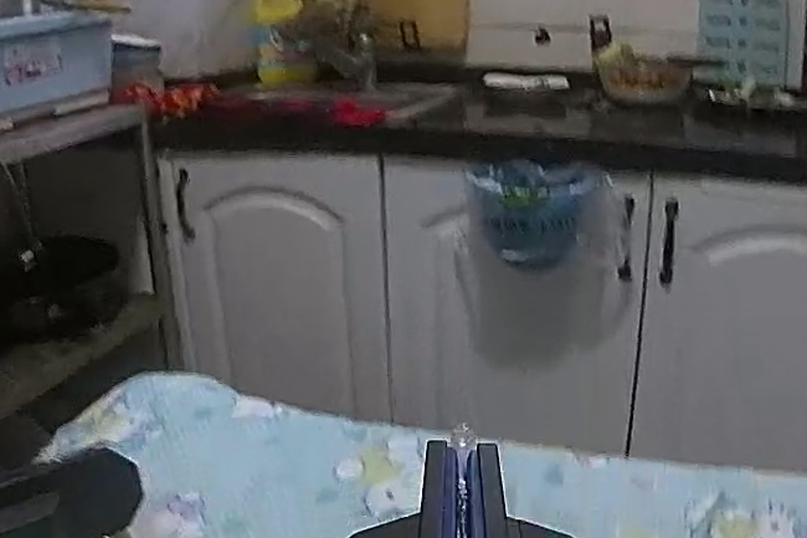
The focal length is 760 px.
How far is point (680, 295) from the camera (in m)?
1.087
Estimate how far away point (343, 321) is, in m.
1.266
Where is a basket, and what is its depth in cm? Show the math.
Position in the image: (530, 206)
Edges: (478, 210), (582, 220)
Size in pixels = sqrt((582 - 478)^2 + (220 - 210)^2) = 104 px
Real size ≈ 14.0 cm
Depth = focal length * real size / size in pixels = 760 * 14.0 / 104 = 102.3 cm
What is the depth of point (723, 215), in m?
1.032
